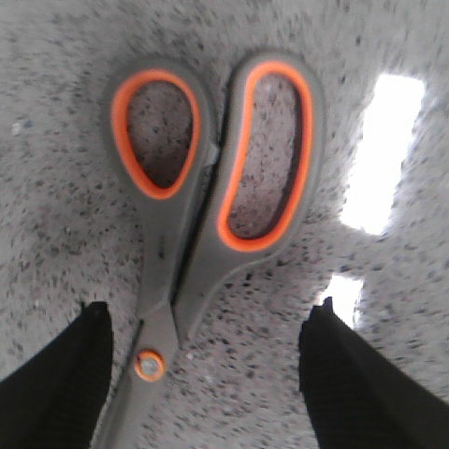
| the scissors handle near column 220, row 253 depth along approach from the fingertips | 0.05 m. |
